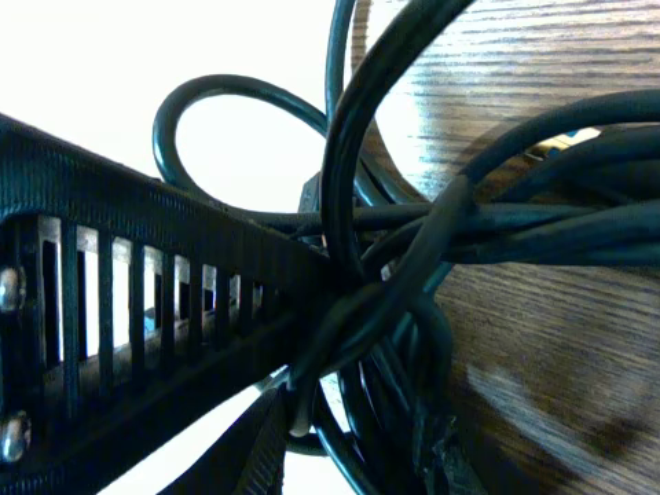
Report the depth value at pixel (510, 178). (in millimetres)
Maybe 104 mm.

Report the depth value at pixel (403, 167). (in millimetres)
Maybe 125 mm.

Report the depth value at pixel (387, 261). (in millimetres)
Maybe 100 mm.

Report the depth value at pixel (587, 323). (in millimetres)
Maybe 94 mm.

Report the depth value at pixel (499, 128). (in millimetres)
Maybe 108 mm.

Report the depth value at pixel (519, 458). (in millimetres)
Maybe 102 mm.

